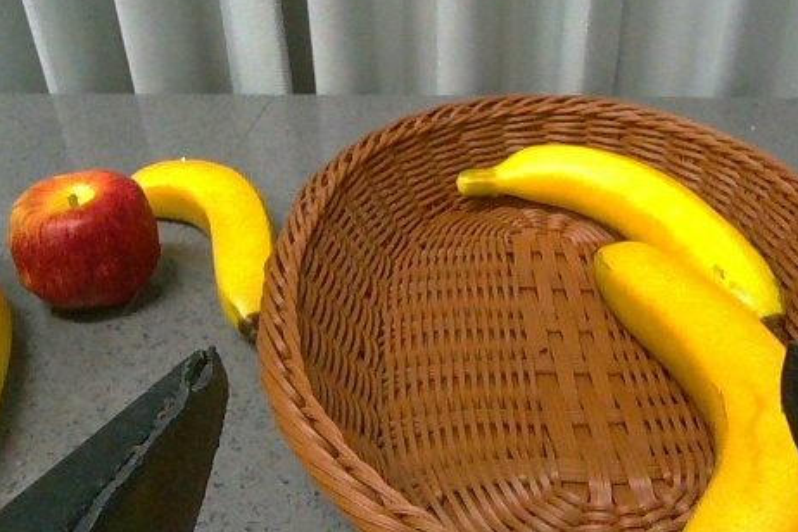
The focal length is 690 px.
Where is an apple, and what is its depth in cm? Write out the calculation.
Location: (83, 227)
Opposite edges: (73, 174), (93, 307)
Apparent size = sqrt((93 - 73)**2 + (307 - 174)**2) = 134 px
True size ~ 7.0 cm
Distance = focal length * true size / apparent size = 690 * 7.0 / 134 = 36.0 cm
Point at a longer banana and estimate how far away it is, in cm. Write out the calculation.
Location: (608, 187)
Opposite edges: (507, 159), (770, 268)
Apparent size = sqrt((770 - 507)**2 + (268 - 159)**2) = 285 px
True size ~ 15.7 cm
Distance = focal length * true size / apparent size = 690 * 15.7 / 285 = 38.0 cm
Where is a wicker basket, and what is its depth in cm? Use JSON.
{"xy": [458, 391], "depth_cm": 29.5}
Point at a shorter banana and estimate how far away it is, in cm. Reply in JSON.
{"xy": [202, 192], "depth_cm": 40.6}
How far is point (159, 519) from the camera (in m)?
0.080
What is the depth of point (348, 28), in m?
0.626
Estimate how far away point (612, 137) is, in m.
0.423
